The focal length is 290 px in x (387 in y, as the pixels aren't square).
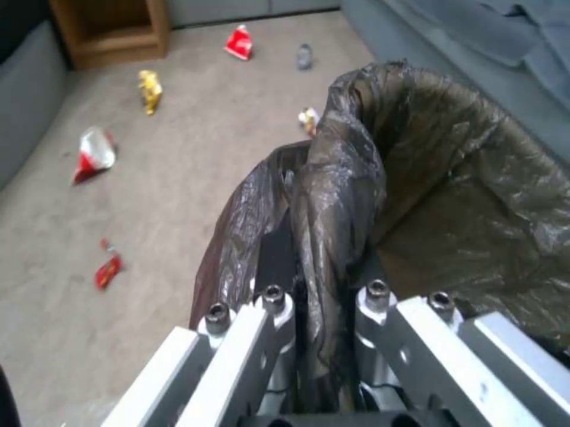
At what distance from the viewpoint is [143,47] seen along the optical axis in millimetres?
1335

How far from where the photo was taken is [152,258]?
2.019 ft

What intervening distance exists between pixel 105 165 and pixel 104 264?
1.077ft

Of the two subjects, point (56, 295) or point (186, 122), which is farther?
point (186, 122)

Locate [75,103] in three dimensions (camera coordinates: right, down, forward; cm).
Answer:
(-76.9, -32.2, 107.1)

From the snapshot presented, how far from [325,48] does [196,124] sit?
714mm

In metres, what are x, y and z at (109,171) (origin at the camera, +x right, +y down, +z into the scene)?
(-0.486, -0.100, 0.814)

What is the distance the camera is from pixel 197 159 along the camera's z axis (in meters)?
0.837

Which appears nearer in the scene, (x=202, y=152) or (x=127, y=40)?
(x=202, y=152)

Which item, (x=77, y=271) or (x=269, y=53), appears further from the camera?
(x=269, y=53)

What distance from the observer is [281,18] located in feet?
5.358

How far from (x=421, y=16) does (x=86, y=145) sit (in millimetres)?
1040

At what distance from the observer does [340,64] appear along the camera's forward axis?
4.033 feet

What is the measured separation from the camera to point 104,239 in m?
0.649

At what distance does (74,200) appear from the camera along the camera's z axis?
29.08 inches

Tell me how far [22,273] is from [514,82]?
3.520 feet

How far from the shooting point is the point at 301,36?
1.442 m
